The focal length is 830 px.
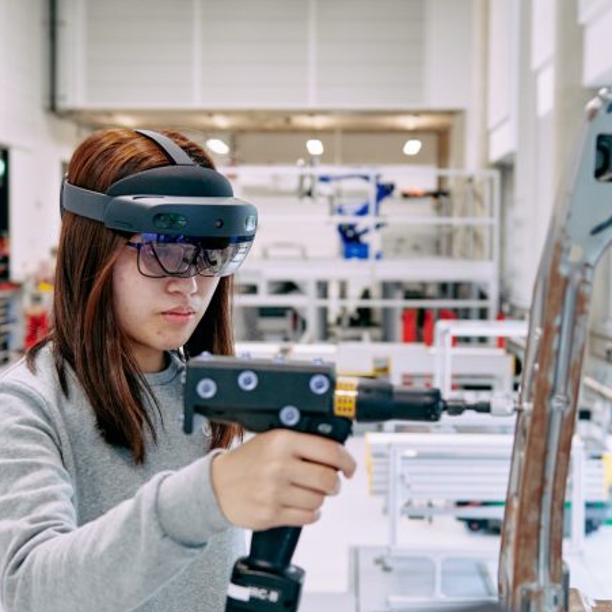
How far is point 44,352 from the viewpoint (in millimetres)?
1080

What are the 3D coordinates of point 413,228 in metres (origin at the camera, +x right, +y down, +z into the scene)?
(1.56, -1.12, 12.03)

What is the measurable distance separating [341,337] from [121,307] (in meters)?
7.81

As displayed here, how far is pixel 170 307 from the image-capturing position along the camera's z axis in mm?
1049

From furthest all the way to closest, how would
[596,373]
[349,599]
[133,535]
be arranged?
[596,373], [349,599], [133,535]

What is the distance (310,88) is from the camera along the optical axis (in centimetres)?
1067

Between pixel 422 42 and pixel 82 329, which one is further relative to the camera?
pixel 422 42

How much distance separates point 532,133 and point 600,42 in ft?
8.10

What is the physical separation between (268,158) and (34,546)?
1228cm

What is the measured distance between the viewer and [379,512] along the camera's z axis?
178 inches

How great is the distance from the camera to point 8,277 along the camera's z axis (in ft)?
33.1

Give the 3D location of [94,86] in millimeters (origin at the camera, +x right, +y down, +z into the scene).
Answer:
(-2722, -2832, 10828)

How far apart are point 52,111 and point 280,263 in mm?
5572

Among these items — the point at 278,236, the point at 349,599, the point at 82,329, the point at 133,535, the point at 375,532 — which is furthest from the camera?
the point at 278,236

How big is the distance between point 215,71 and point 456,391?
6.39 meters

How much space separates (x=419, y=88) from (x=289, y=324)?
3933mm

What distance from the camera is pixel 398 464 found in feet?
10.9

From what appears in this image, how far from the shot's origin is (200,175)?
102cm

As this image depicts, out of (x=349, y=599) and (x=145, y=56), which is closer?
(x=349, y=599)

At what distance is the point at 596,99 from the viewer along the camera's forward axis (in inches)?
34.9

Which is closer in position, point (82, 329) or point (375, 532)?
point (82, 329)

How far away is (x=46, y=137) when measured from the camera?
1124 cm

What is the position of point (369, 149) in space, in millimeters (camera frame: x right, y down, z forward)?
(963, -2355, 12517)
